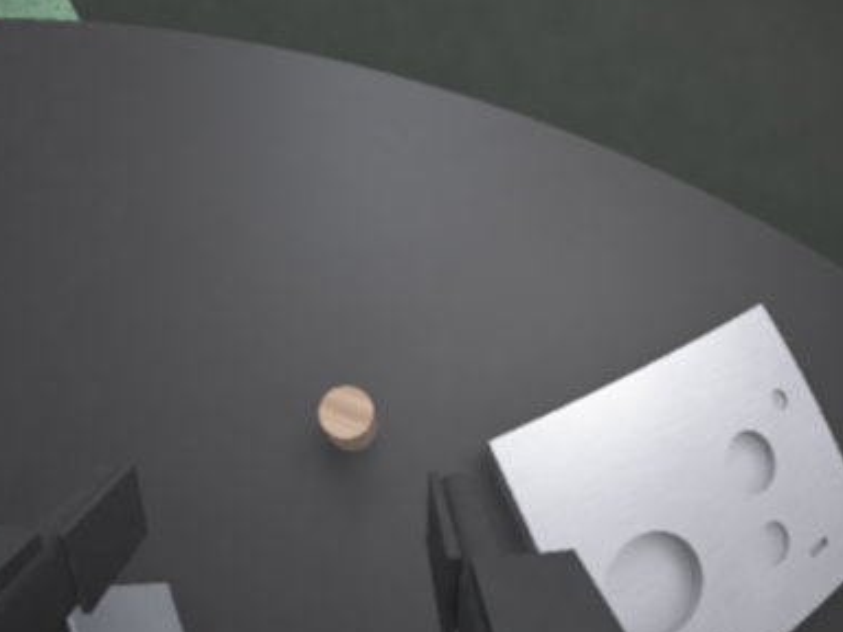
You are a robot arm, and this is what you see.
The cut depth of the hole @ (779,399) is 3 mm.
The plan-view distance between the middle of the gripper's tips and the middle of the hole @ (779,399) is 217 mm.
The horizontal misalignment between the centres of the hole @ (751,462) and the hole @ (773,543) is 40 mm.
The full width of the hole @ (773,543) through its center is 20 mm.
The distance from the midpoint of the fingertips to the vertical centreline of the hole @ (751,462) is 189 mm.
